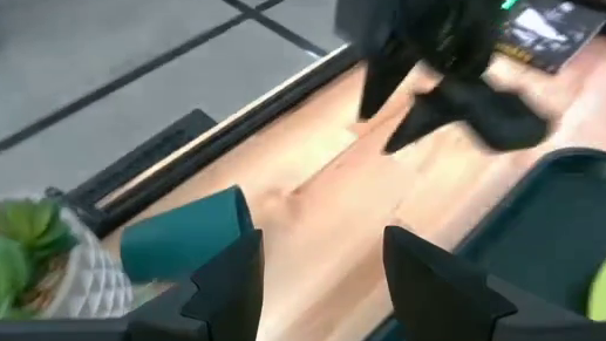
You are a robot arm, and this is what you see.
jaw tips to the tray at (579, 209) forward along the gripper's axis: 25.9 cm
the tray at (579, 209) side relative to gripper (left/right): right
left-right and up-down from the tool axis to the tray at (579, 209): right: 29.0 cm and down: 10.7 cm
